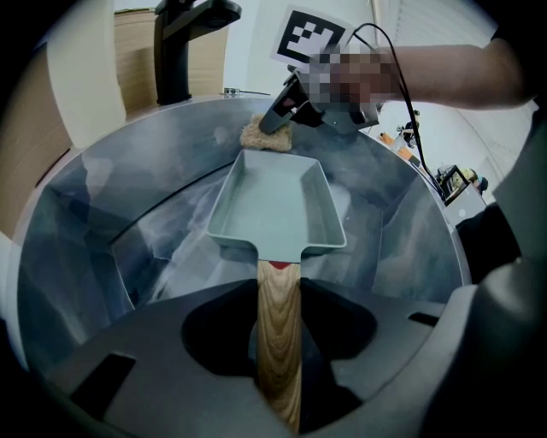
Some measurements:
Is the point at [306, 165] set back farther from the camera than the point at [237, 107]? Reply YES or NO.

YES

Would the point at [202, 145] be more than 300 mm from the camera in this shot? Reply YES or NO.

NO

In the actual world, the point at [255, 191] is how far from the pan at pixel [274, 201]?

~41 mm

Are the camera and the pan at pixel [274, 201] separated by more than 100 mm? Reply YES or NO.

YES

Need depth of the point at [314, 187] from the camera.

~249 mm

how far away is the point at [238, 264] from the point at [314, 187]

~197 mm

